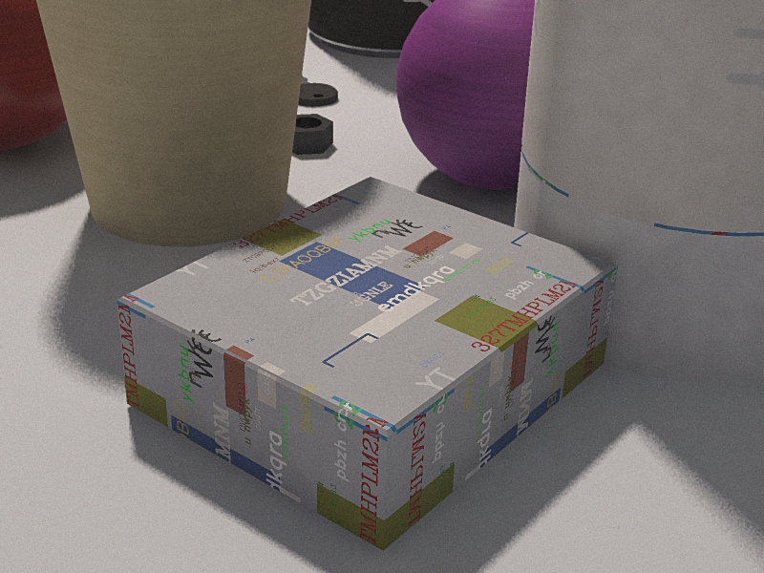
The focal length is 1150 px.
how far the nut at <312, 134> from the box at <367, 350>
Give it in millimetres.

171

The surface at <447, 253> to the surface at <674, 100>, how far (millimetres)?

62

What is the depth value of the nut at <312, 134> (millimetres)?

391

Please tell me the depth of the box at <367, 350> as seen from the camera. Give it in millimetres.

234

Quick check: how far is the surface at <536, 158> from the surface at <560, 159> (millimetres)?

12

